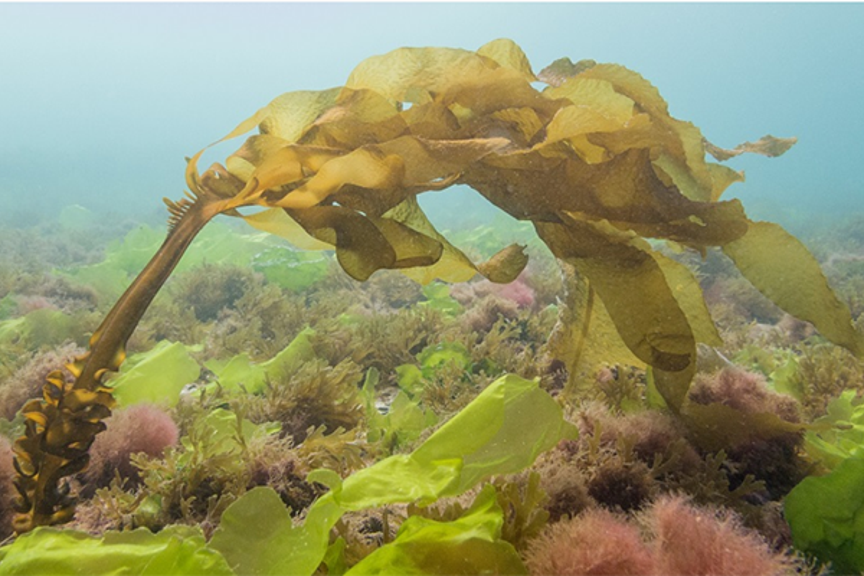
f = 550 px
1. Estimate depth: the dark kelp stem base.
[A] 50.6 cm [B] 106.1 cm
[A] 50.6 cm
2. How far does the camera sit from the bright green algae leaf at pixel column 467, row 447?
[A] 44.3 cm [B] 27.2 cm
[A] 44.3 cm
3. Depth estimate for pixel column 484, row 163, please.
[A] 117.2 cm [B] 26.3 cm [C] 55.5 cm
[C] 55.5 cm
4. Which is more close to camera, pixel column 805, row 462 or pixel column 815, row 290?
[A] pixel column 805, row 462 [B] pixel column 815, row 290
[B] pixel column 815, row 290
5. Report the depth value at pixel column 64, row 392.
[A] 304.0 cm [B] 91.9 cm [C] 50.5 cm [D] 167.1 cm
[C] 50.5 cm
6. Estimate the true distance between the bright green algae leaf at pixel column 467, row 447 and the dark kelp stem base at pixel column 87, row 386.
[A] 82.1 cm [B] 53.3 cm [C] 34.6 cm
[C] 34.6 cm
